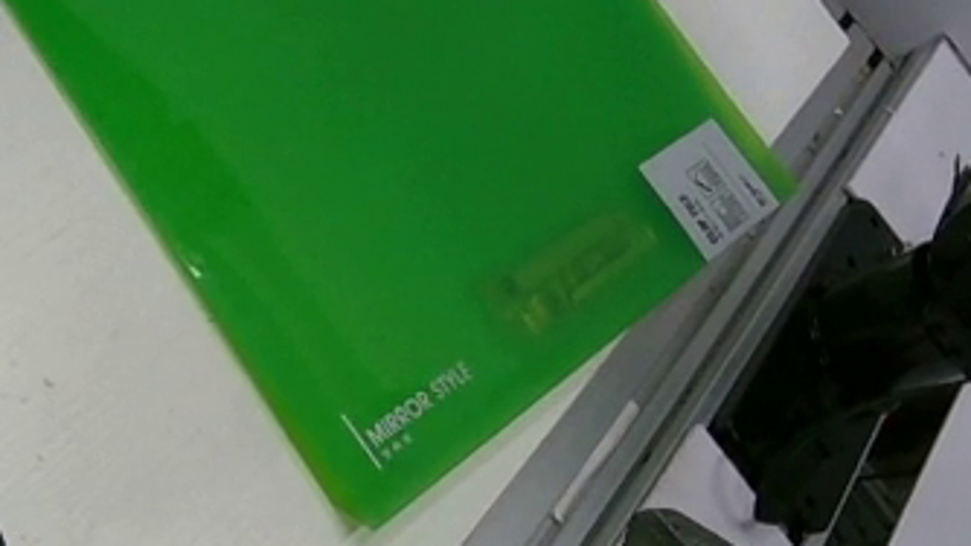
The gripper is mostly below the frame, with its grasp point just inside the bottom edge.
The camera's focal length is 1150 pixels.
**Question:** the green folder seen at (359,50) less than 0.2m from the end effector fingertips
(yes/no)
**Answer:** No

